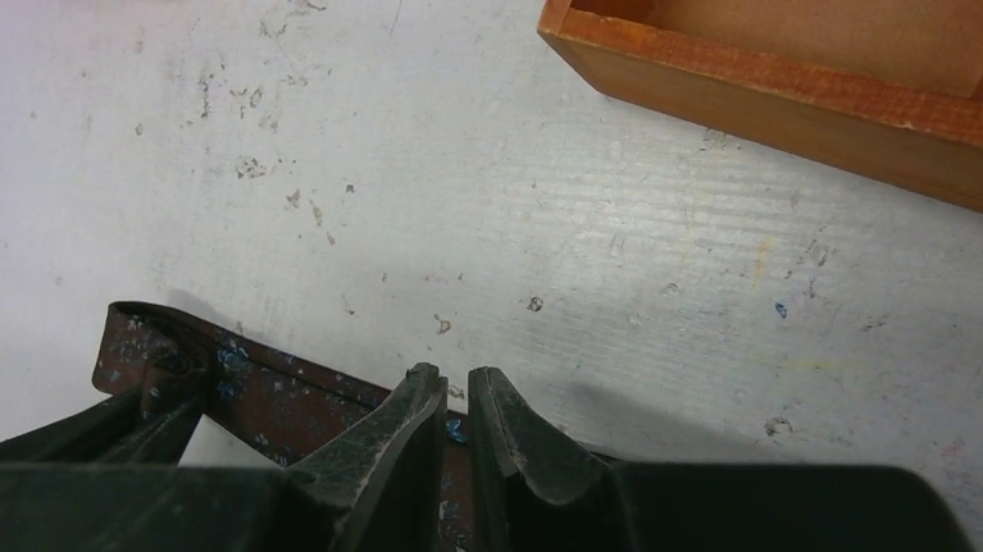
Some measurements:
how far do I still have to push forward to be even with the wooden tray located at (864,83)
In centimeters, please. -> Approx. 1.2 cm.
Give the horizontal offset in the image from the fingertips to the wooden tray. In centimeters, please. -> Around 7.4 cm right.
